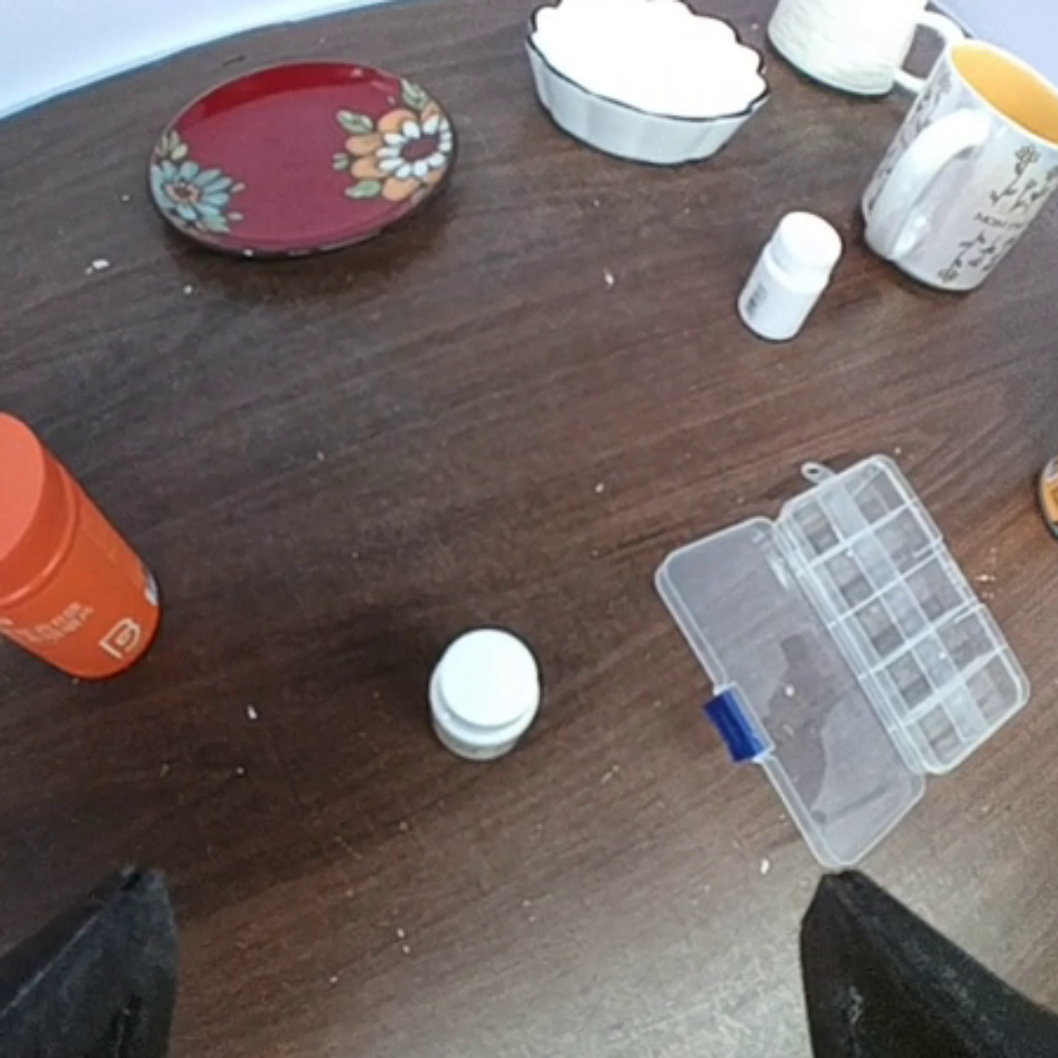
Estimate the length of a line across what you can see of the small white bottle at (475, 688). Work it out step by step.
Actual size ≈ 3.4 cm
Opposite edges: (436, 662), (530, 725)
Size in the image = √((530 − 436)² + (725 − 662)²) = 113 px
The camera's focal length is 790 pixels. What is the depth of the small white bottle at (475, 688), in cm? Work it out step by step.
Distance = focal length × actual size / size in the image = 790 × 3.4 / 113 = 23.8 cm
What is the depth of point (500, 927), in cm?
24.7
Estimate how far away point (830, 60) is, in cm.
44.2
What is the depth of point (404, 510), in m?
0.309
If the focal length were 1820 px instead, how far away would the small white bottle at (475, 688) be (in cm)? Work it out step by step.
Distance = focal length × actual size / size in the image = 1820 × 3.4 / 113 = 54.8 cm
